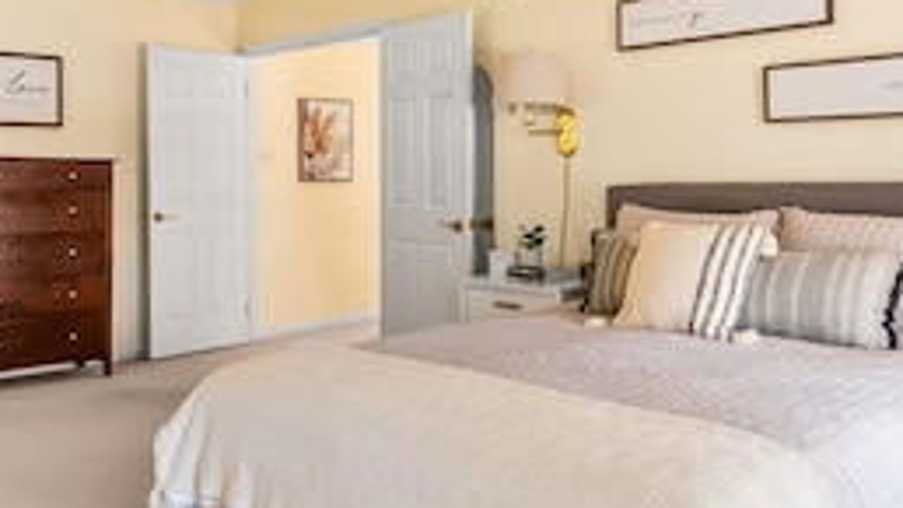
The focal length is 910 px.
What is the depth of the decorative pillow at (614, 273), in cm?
353.7
